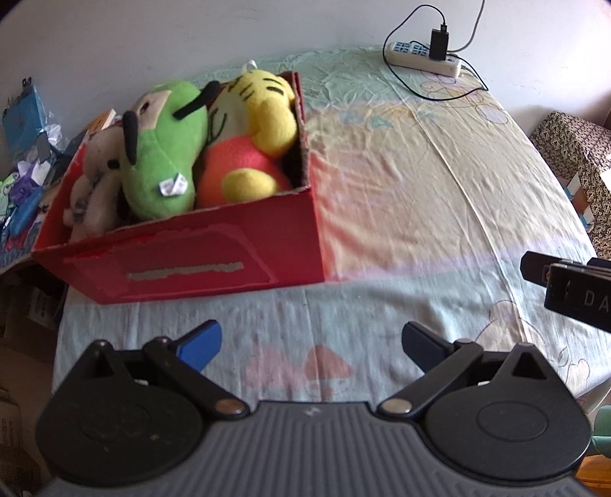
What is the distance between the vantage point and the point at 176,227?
17.8 centimetres

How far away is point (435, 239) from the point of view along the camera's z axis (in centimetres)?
28.9

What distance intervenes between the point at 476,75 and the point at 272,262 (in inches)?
24.96

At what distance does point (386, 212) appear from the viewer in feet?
1.024

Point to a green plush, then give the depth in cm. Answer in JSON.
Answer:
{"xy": [160, 153], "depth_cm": 16.2}

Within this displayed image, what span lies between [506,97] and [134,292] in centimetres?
106.6

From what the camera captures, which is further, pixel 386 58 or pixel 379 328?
pixel 386 58

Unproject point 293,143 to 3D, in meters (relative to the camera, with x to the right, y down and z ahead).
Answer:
(-0.017, -0.085, 0.207)

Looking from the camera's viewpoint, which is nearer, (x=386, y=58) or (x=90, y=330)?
(x=90, y=330)

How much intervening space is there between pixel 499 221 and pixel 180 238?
33.7 cm

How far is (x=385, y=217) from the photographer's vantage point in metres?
0.308

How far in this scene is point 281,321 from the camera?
26.0 cm

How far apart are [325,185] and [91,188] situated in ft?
0.901

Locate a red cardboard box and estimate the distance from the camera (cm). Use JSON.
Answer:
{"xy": [214, 252], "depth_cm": 21.0}

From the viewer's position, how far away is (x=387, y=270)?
0.276 meters

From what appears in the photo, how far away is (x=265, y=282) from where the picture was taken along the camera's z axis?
264 millimetres

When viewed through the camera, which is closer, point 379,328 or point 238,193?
point 238,193

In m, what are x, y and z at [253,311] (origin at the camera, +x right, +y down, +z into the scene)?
(-0.060, 0.055, 0.267)

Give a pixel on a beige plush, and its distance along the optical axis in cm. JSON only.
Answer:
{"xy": [96, 180], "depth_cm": 20.2}

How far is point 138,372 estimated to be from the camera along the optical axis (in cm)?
7.9
